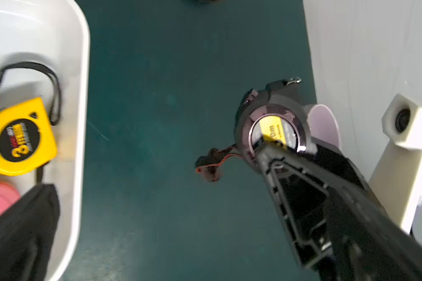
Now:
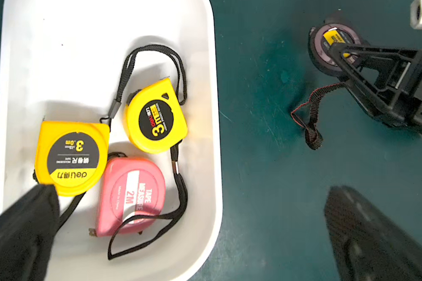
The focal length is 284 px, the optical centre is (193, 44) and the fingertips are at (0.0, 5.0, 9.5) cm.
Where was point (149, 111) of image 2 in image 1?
[12, 130]
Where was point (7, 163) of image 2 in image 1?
out of view
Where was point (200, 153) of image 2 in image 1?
[65, 174]
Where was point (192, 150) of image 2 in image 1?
[59, 171]
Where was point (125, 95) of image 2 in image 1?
out of view
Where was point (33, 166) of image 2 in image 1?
out of view
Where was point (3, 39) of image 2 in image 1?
out of view
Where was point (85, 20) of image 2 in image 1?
out of view
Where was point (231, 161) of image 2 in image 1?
[104, 182]
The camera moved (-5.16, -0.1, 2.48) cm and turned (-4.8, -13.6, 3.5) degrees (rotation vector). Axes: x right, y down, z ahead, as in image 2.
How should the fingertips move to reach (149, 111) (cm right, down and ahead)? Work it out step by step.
Same point in image 1: (12, 130)
Lens distortion: small
With the camera's turn undone = (12, 130) rotated by (4.8, 13.6, -3.5) degrees = (102, 104)
Shift in x = 102 - 149 = -47 px
Pixels from centre = 102 - 193 = -91 px
Depth = (focal length × move right - pixels from centre × move ahead) / shift = (284 × (-5.16) - (-91) × 2.48) / (-47) = (-1465.44 - (-225.68)) / (-47) = -1239.76 / (-47) = 26.4 cm
Right of the camera ≈ -4.1 cm
Down from the camera ≈ 5.9 cm
Offset = (right, down, depth) - fingertips = (-4.1, 5.9, 26.4) - (0.0, 5.0, 9.5) = (-4.1, 0.9, 16.9) cm
Would closing now pinch that exact spot? no
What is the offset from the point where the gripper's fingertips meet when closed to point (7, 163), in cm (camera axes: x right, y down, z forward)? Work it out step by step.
Same point in image 1: out of view, so can't triangulate
Depth ≈ 18.3 cm
Right of the camera ≈ -12.0 cm
Down from the camera ≈ 7.2 cm
Offset = (right, down, depth) - fingertips = (-12.0, 7.2, 18.3) - (0.0, 5.0, 9.5) = (-12.0, 2.2, 8.8) cm
Would closing now pinch that exact spot? no
